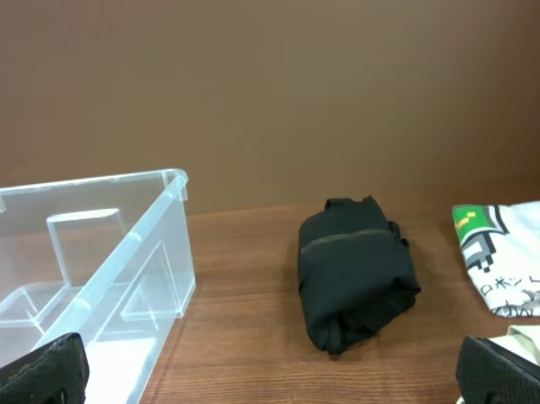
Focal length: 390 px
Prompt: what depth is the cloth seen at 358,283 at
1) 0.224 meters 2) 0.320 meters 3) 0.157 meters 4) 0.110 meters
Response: 2)

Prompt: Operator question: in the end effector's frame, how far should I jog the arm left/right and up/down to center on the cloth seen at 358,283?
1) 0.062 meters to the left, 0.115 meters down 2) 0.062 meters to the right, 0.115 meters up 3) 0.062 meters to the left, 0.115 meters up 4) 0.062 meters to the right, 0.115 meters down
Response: 4)

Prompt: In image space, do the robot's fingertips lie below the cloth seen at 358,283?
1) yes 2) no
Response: 1)

